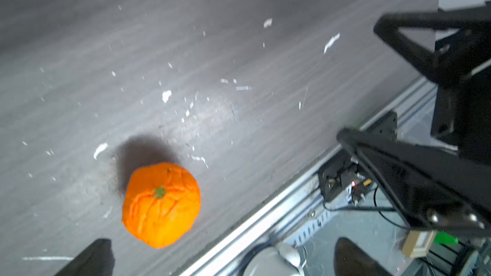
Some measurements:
[INFO] the orange separation from fingertips: 0.093 metres
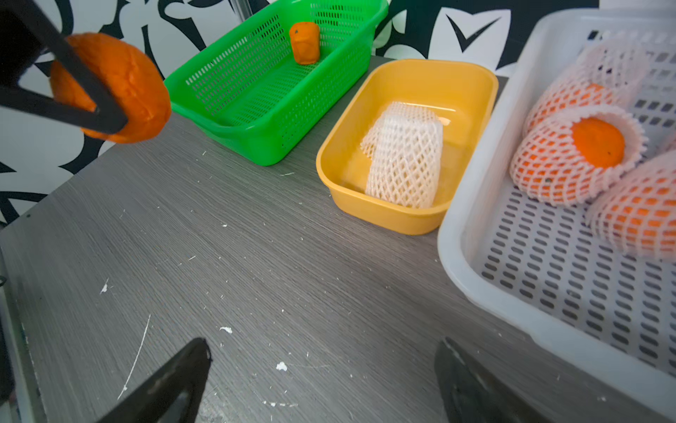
[INFO] the yellow plastic tub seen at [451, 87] separation from fingertips: 0.377 metres
